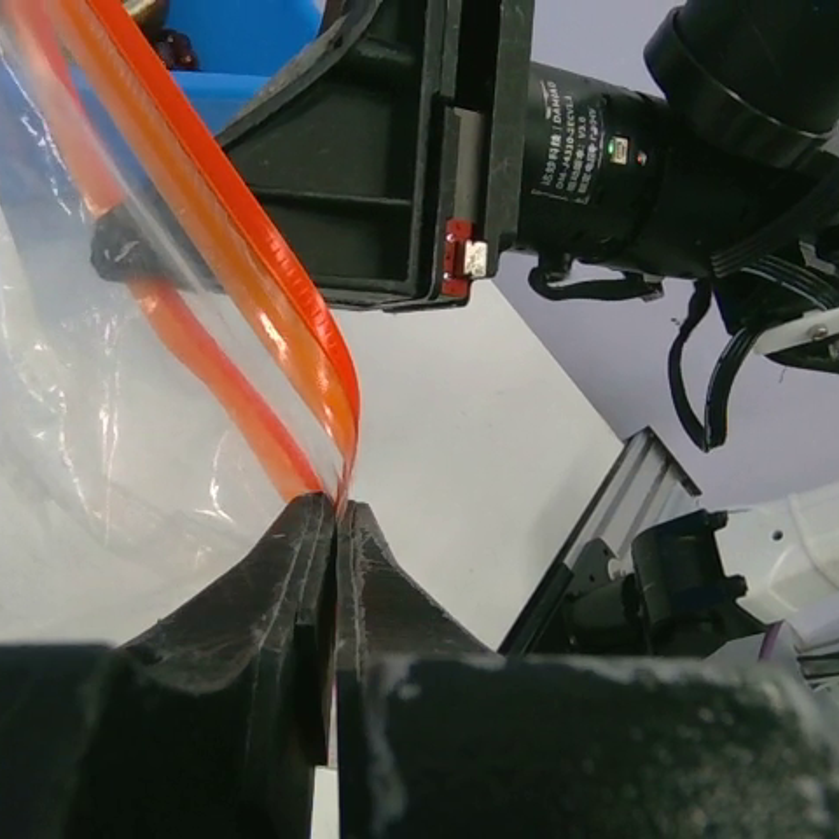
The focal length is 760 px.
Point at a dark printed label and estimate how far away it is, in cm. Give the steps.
Position in the image: (575, 126)
Edges: (564, 197), (571, 94)
Span in pixels = √((571 − 564)² + (197 − 94)²) = 103 px
Actual span ≈ 2.8 cm
Depth = focal length × actual span ÷ span in pixels = 760 × 2.8 ÷ 103 = 20.7 cm
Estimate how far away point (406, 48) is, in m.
0.197
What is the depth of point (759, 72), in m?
0.201
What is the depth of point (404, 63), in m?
0.196
